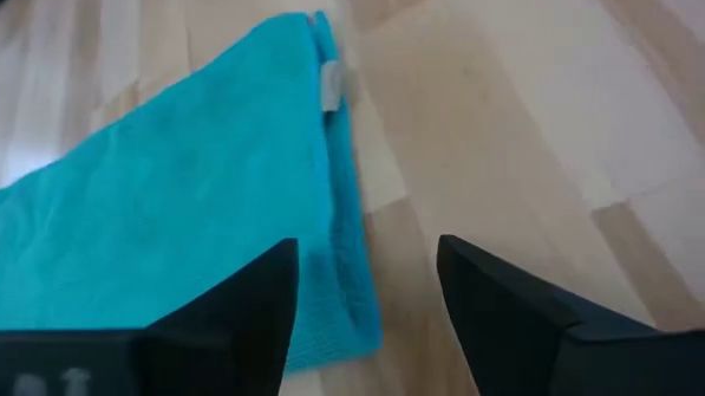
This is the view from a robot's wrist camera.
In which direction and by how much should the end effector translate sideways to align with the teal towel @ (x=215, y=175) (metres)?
left by 0.061 m
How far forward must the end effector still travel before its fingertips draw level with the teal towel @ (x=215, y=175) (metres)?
about 0.062 m
